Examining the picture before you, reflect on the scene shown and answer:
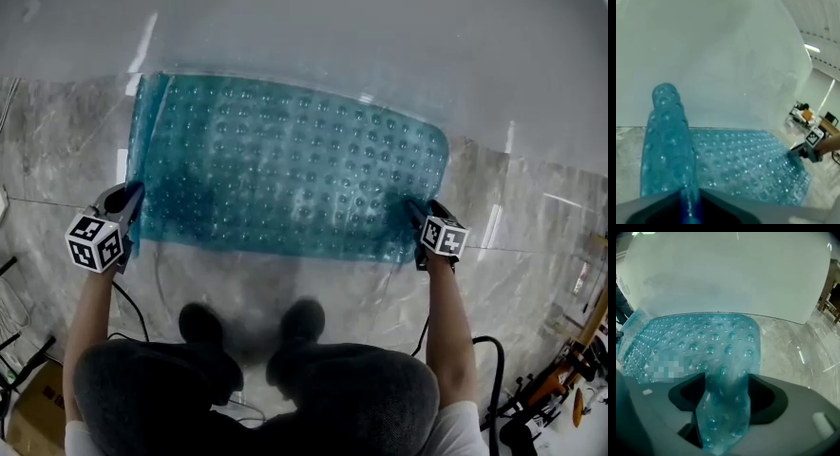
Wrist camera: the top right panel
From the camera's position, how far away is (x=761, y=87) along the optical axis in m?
0.51

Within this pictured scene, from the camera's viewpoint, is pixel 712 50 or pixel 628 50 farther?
pixel 712 50

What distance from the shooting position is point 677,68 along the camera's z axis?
267 millimetres

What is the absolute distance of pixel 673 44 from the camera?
0.774 ft

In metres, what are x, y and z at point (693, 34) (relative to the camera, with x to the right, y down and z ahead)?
(-0.070, -0.200, 0.252)

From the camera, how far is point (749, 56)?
1.283ft

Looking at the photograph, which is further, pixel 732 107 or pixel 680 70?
pixel 732 107

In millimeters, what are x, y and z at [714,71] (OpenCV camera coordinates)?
(-36, -122, 332)

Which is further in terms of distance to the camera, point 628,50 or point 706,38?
point 706,38

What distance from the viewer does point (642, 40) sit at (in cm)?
18.8

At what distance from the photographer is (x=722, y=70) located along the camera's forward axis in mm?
346

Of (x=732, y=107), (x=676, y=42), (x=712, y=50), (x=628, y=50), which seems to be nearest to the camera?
(x=628, y=50)

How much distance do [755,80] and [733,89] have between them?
11.3 cm

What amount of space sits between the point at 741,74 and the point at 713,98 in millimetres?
130

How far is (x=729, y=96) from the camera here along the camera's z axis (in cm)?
42.0

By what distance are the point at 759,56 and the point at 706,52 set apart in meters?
0.22

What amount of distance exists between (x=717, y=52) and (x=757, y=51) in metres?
0.17

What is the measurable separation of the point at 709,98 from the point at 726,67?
109 millimetres

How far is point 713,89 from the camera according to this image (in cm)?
36.3

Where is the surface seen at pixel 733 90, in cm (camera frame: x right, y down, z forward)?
(1.9, -7.8, 41.5)

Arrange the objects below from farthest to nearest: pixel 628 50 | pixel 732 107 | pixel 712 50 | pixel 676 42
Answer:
pixel 732 107
pixel 712 50
pixel 676 42
pixel 628 50

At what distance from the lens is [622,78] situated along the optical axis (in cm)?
18.4

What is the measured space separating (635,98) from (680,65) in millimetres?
151
